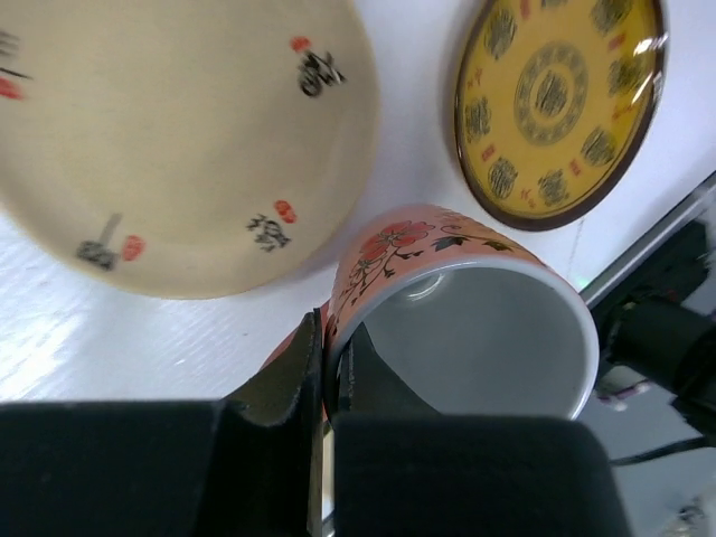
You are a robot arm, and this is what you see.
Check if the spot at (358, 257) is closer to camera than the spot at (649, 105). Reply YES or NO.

YES

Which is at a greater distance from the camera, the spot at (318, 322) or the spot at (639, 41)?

The spot at (639, 41)

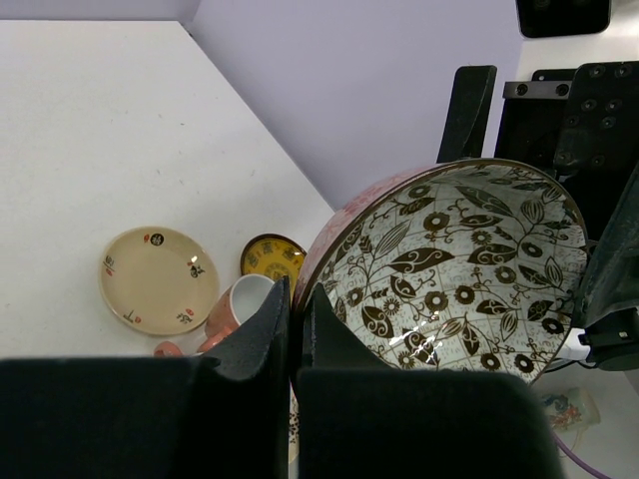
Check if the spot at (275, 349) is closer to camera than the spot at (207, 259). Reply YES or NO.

YES

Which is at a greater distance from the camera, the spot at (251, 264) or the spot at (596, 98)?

The spot at (251, 264)

